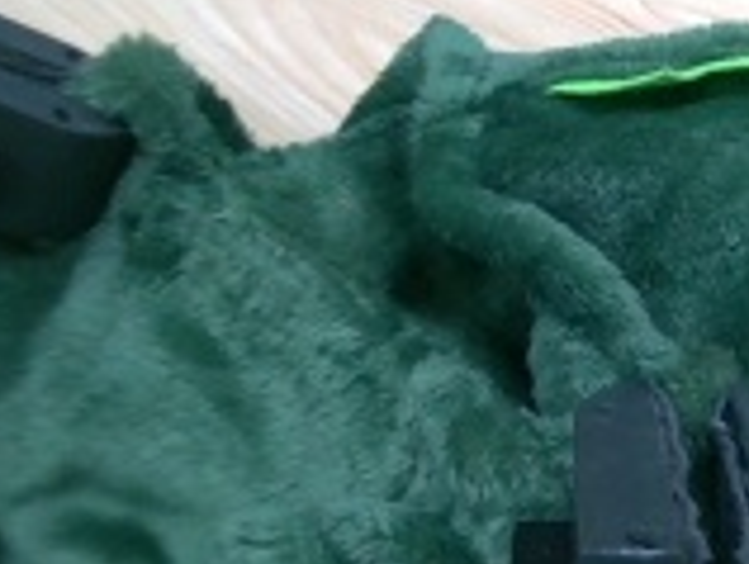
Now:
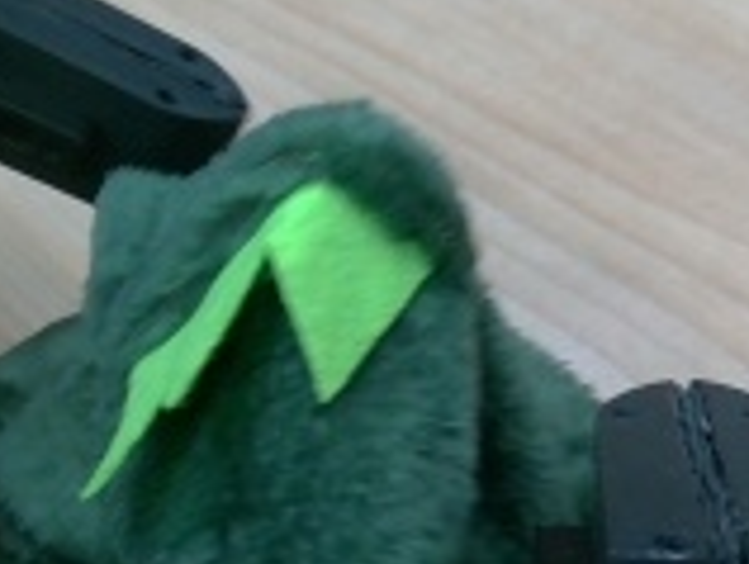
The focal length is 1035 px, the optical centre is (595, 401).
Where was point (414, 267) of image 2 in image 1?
moved
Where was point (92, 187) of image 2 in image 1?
moved
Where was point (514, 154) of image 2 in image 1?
hidden
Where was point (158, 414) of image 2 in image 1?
moved
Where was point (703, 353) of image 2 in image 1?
out of view
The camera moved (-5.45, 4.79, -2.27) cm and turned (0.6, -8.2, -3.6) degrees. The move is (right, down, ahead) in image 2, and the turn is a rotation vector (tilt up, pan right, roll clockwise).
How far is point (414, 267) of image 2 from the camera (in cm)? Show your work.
In image 1: it moved, so can't triangulate
Estimated depth ≈ 10.5 cm
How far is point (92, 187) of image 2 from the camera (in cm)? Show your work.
In image 1: it moved, so can't triangulate
Estimated depth ≈ 15.7 cm
